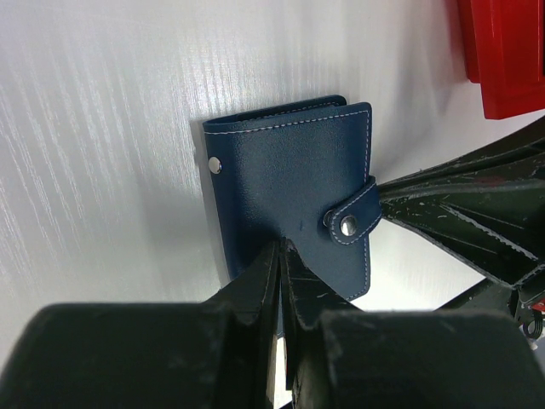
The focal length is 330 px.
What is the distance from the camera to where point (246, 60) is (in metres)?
0.132

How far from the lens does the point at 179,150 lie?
0.418 ft

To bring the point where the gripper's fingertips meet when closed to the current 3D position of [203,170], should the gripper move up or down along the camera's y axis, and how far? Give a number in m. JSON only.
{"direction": "up", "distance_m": 0.033}

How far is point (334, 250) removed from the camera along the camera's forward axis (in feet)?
0.546

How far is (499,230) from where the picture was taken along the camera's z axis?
15.3cm

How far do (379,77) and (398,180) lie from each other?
0.054 meters

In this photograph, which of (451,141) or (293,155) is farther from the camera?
(451,141)

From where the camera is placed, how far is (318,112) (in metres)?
0.139

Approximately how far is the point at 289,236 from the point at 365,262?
0.181 ft

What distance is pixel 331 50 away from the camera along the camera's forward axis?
0.499ft

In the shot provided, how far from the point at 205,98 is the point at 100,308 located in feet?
0.350

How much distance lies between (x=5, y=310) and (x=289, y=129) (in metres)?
0.119

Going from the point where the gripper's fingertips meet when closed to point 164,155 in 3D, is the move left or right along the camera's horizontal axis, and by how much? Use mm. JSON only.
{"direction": "left", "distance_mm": 43}

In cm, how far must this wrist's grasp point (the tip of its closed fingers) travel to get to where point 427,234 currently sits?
8.3

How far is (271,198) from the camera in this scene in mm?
139

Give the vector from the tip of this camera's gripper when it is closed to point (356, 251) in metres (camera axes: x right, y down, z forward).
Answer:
(0.041, 0.005, 0.025)

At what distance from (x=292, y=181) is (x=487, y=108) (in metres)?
0.131

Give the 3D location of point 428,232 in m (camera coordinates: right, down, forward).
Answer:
(0.081, 0.014, 0.176)

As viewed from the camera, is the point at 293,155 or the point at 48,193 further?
the point at 293,155

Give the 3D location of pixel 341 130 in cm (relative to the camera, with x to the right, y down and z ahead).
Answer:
(2.8, -3.3, 14.7)

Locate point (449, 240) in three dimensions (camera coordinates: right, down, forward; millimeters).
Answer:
(90, 19, 173)

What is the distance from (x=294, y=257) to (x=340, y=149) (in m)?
0.059

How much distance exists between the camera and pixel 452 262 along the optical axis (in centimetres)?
27.2

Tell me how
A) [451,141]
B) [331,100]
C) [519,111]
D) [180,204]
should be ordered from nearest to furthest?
[180,204], [331,100], [519,111], [451,141]

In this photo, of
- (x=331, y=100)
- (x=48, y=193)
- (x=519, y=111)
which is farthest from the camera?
(x=519, y=111)

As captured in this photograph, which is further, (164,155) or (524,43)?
(524,43)

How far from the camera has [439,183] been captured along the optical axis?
157mm
